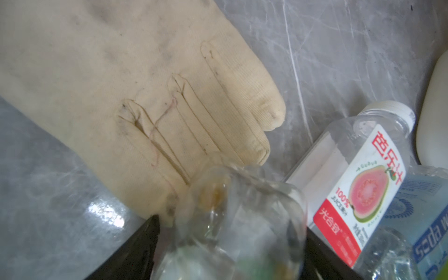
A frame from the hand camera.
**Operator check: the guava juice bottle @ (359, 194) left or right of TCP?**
Right.

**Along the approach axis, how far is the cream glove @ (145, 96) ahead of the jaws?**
3.9 cm.

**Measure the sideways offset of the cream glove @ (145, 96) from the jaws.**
Left 5.0 cm.

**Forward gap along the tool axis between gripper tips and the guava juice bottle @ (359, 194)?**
2.0 cm.

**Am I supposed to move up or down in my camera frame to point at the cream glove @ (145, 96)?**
Up.

